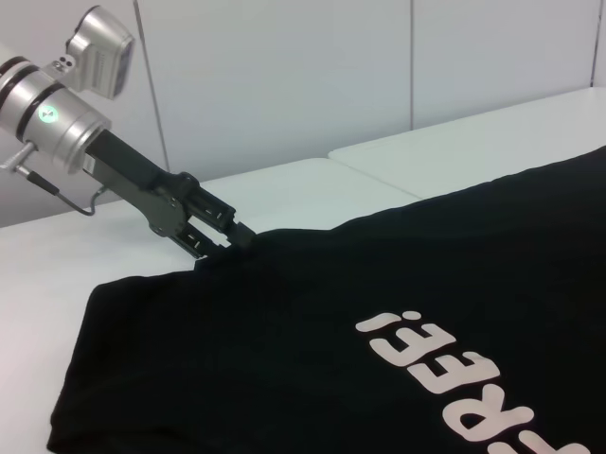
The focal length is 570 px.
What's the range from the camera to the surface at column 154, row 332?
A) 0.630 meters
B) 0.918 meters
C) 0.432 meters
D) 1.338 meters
C
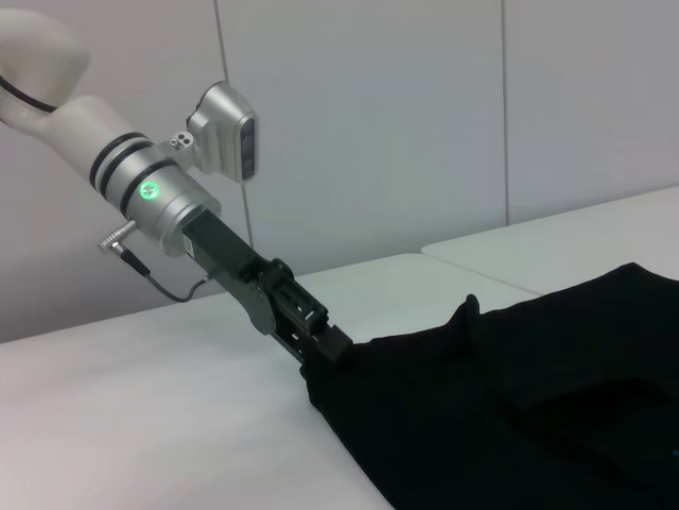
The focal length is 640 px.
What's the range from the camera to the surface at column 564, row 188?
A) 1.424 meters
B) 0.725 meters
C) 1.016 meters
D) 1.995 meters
C
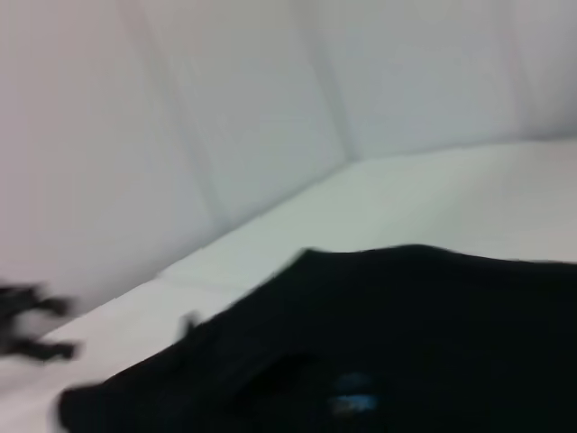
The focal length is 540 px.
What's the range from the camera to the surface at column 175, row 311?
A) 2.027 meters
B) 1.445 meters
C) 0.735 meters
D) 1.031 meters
C
